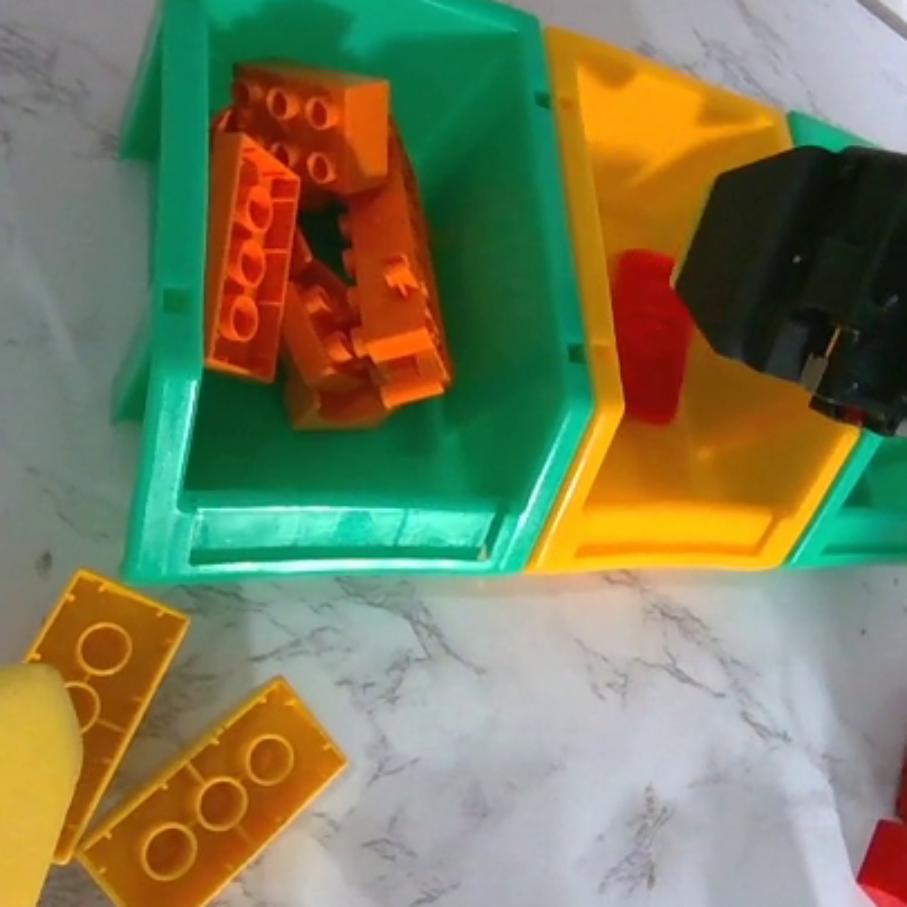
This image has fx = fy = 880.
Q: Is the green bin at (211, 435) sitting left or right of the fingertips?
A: left
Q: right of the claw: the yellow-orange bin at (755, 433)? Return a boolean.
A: True
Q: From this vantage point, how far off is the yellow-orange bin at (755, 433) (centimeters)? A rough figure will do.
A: 35
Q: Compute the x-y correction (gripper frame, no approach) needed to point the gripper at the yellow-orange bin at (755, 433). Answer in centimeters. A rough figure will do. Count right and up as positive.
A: 9, -10
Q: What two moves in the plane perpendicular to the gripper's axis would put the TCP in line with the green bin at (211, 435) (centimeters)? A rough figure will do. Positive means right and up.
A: -9, -6
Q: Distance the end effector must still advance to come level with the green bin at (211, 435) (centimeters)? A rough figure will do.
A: 17
